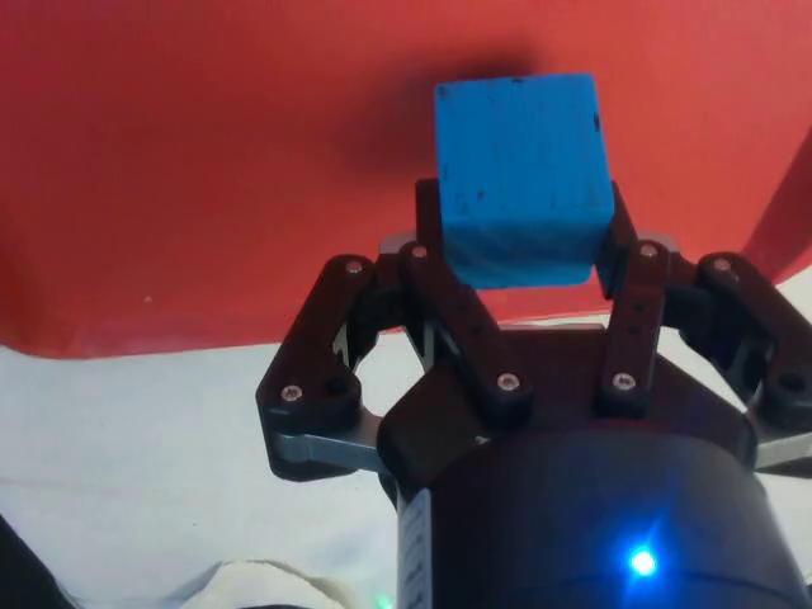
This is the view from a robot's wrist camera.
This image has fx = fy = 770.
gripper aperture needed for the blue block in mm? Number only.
45

